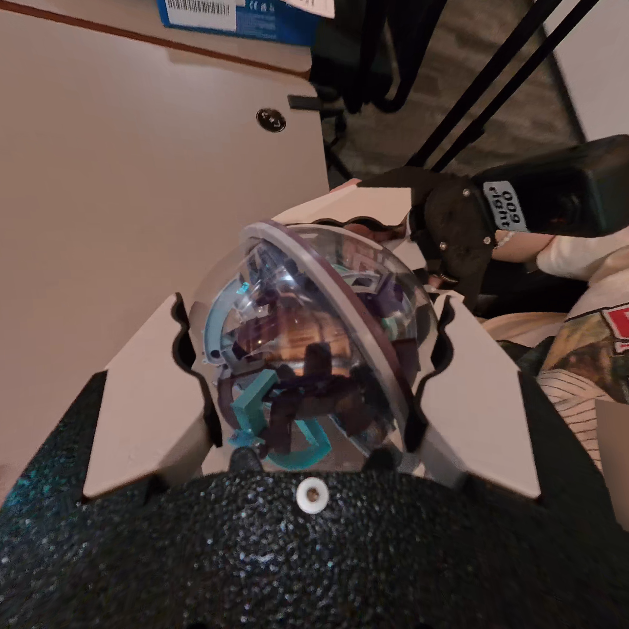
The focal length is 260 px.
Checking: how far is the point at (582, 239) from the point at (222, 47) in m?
0.493
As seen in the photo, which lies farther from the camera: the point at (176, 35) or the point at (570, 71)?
point at (570, 71)
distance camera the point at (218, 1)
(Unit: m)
0.303
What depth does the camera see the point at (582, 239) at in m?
0.306
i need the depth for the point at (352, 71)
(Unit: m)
0.677
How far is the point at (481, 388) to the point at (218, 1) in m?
0.470
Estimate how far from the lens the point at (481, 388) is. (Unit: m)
0.076
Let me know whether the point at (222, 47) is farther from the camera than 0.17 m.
yes
